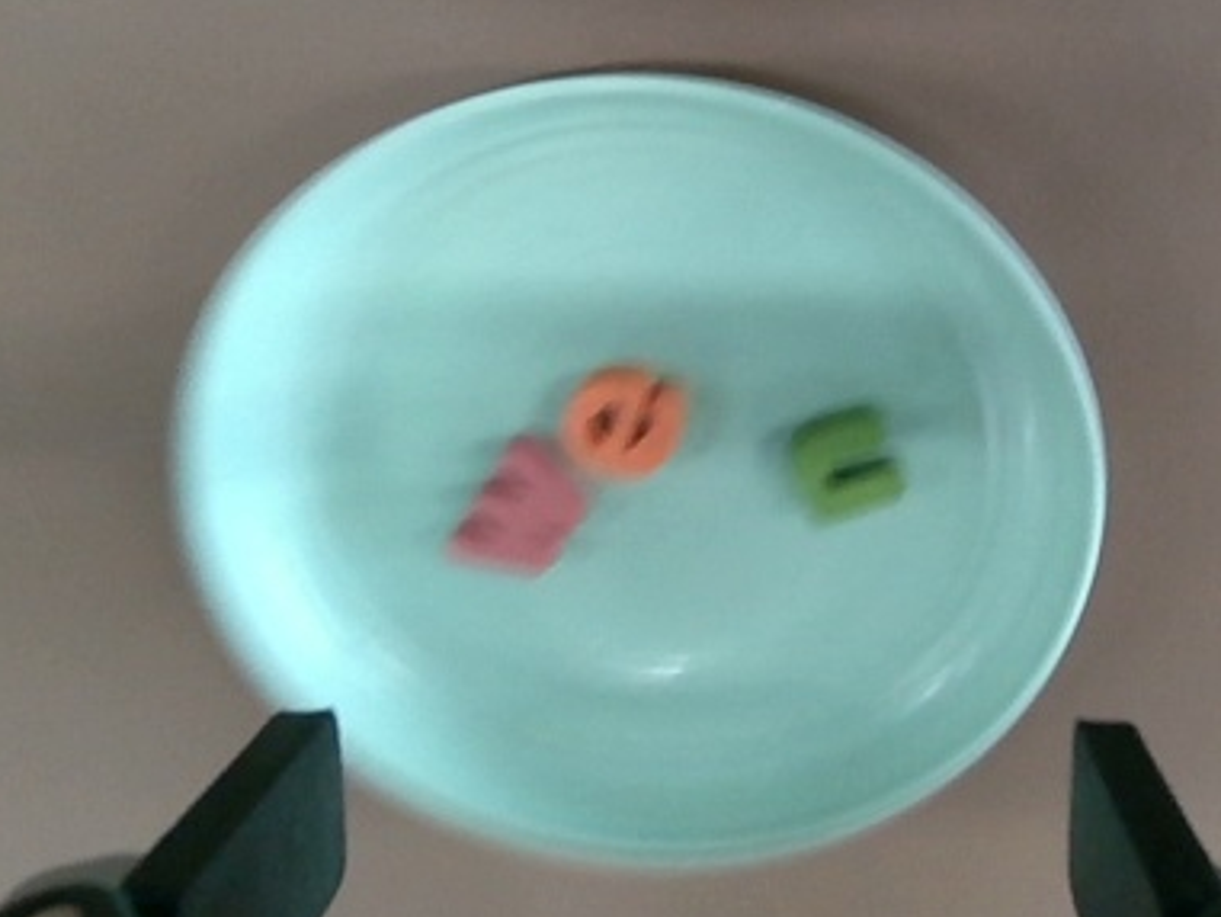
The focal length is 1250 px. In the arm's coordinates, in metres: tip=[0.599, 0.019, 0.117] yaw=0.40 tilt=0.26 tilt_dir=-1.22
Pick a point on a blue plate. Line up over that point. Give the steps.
Blue plate: pixel (738, 681)
Where the gripper would land: (752, 359)
Gap right in the picture ≈ -0.006 m
Gap up in the picture ≈ -0.088 m
Picture right, in the arm's axes = (cos(yaw), sin(yaw)) = (cos(0.40), sin(0.40)) = (0.921, 0.389)
Picture up, in the arm's axes = (-sin(yaw), cos(yaw)) = (-0.389, 0.921)
Move = gap right × picture right + gap up × picture up = -0.006 × (0.921, 0.389) + (-0.088) × (-0.389, 0.921) = (0.029, -0.083) m
Goal = tip + move = (0.599, 0.019) + (0.029, -0.083) = (0.628, -0.064) m
Length of the move = √(0.029² + (-0.083)²) = 0.088 m
Lined up before the move (within 0.02 m)? 0.088 ≥ 0.02, so no
